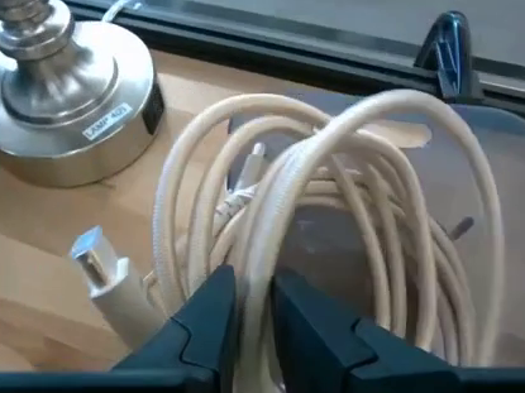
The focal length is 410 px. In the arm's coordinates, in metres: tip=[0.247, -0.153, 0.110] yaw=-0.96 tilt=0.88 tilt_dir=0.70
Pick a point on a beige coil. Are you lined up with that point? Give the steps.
Beige coil: at (254, 290)
Going straight down, the gripper lands at: (262, 288)
Offset right in the image: about -0.001 m
Offset up in the image: about -0.004 m
Image right, in the arm's axes = (cos(yaw), sin(yaw)) = (cos(-0.96), sin(-0.96)) = (0.574, -0.819)
Image up, in the arm's axes = (-sin(yaw), cos(yaw)) = (0.819, 0.574)
Move = offset right * image right + offset up * image up = -0.001 * (0.574, -0.819) + (-0.004) * (0.819, 0.574) = (-0.004, -0.001) m
Goal = tip + move = (0.247, -0.153) + (-0.004, -0.001) = (0.243, -0.154) m
Length of the move = sqrt((-0.004)^2 + (-0.001)^2) = 0.004 m
Lined up (within 0.02 m)? 0.004 < 0.02, so yes
